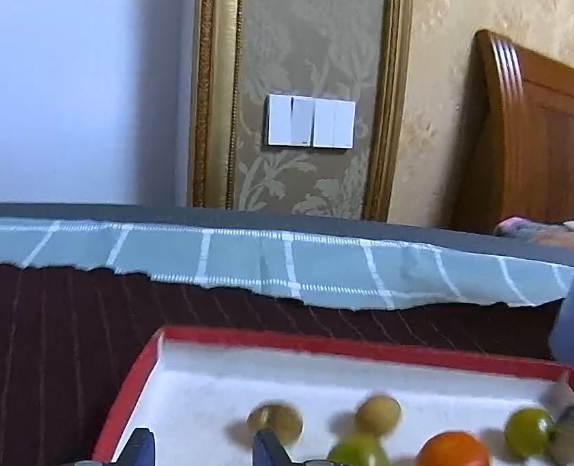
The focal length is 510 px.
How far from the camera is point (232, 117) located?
0.846 m

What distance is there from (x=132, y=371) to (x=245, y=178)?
0.654 meters

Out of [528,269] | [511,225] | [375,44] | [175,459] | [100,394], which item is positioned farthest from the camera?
[511,225]

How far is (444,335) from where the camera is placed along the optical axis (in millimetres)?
426

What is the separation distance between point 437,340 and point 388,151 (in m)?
0.627

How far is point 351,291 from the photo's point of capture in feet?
1.626

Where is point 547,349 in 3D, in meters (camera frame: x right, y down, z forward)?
(0.252, 0.099, 0.433)

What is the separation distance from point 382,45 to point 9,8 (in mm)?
668

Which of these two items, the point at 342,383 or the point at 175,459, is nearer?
the point at 175,459

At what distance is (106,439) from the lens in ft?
0.719

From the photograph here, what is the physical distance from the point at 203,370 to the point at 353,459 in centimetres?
12.5

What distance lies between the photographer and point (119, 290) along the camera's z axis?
42.5 cm

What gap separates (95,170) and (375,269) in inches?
22.55

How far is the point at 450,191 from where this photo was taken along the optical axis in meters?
1.160

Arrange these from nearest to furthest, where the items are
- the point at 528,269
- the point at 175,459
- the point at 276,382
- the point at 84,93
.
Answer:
the point at 175,459
the point at 276,382
the point at 528,269
the point at 84,93

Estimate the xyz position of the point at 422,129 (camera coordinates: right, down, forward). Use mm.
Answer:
(297, -230, 1073)

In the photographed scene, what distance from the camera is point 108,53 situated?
0.818 meters

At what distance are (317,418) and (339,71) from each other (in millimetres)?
732

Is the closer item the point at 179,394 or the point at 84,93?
the point at 179,394

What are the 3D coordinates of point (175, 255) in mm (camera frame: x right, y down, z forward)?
(-114, 22, 516)

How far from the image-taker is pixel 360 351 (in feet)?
1.097

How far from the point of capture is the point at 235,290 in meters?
0.445

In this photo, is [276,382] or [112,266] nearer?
[276,382]
